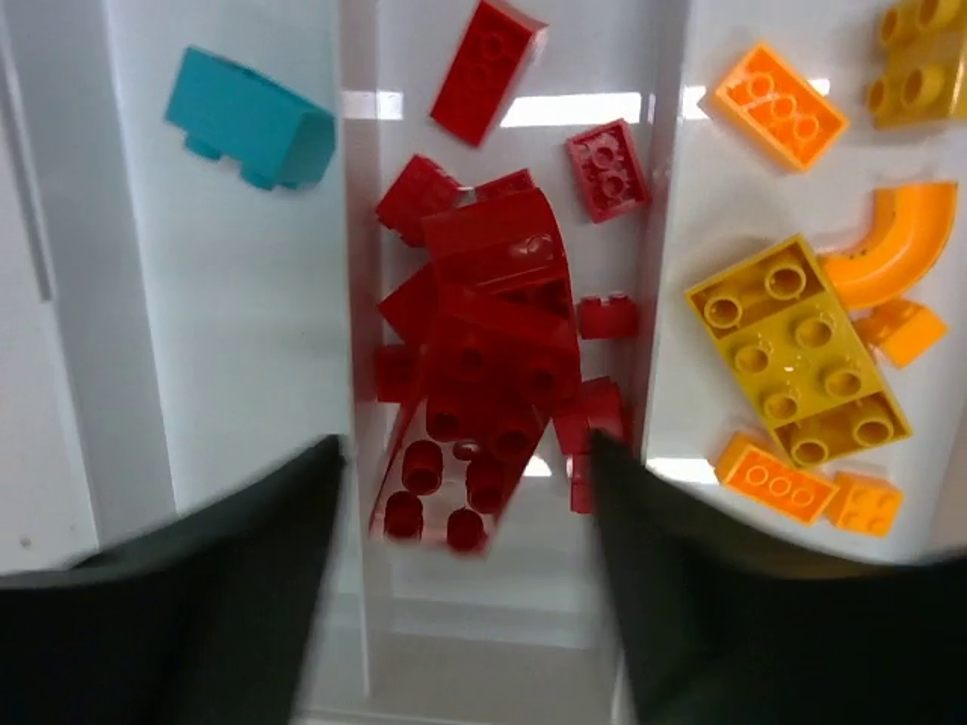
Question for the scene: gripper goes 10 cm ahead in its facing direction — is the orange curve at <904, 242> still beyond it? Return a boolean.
false
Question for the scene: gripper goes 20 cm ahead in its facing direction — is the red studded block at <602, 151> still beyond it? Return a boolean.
false
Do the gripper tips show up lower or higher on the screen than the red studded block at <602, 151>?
lower
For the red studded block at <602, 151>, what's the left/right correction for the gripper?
right by 3.7 cm
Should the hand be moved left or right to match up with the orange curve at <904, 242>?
right
